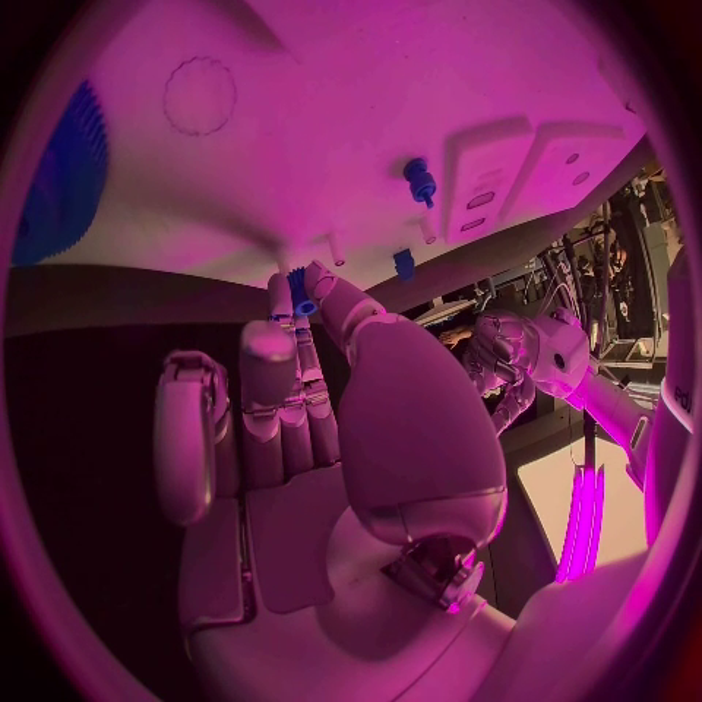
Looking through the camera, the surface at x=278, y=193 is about 0.079 metres away.
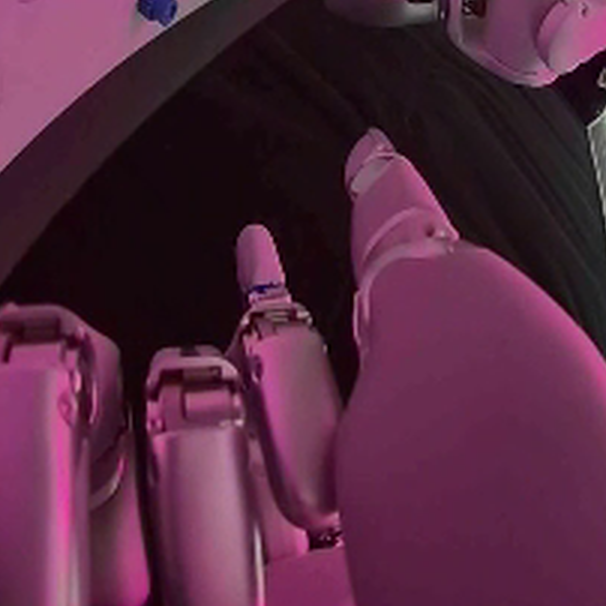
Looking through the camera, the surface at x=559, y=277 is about 1.333 metres away.
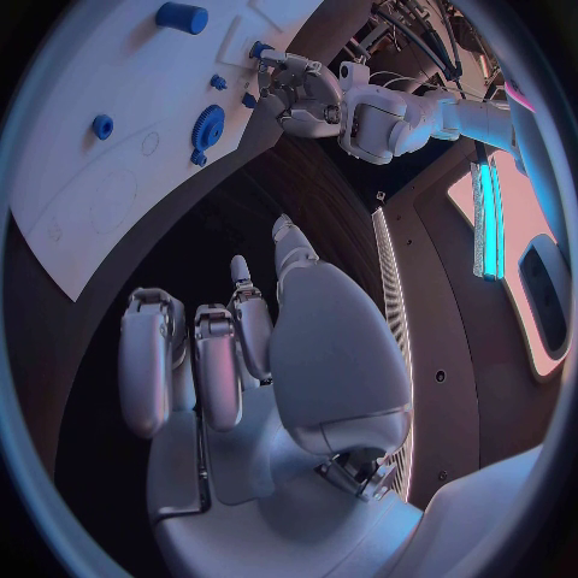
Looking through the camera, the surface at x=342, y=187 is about 2.002 metres away.
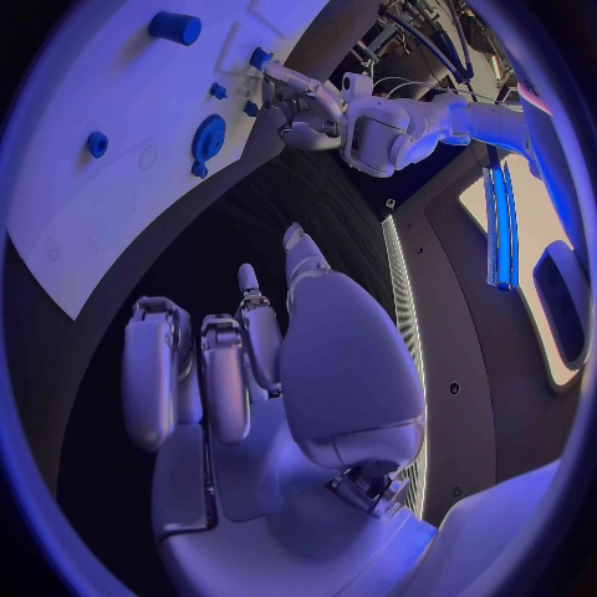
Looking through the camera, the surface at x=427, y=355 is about 1.122 metres away.
